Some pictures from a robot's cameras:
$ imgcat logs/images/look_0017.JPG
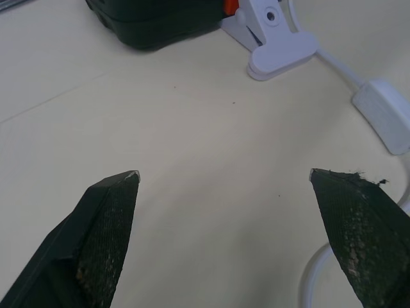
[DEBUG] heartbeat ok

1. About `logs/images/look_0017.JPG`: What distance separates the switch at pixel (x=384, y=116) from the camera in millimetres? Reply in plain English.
Maybe 200 mm.
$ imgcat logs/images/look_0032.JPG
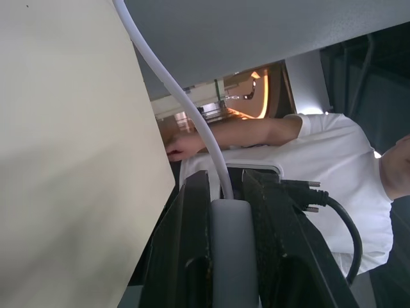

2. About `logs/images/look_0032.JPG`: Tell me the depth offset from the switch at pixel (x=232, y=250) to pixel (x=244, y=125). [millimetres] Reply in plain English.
It's 704 mm deeper.
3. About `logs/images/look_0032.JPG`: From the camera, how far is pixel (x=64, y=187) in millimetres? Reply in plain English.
Its depth is about 194 mm.
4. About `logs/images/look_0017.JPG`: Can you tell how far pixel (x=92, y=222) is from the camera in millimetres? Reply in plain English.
It's 63 mm away.
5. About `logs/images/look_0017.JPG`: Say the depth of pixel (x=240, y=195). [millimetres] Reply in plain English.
166 mm.
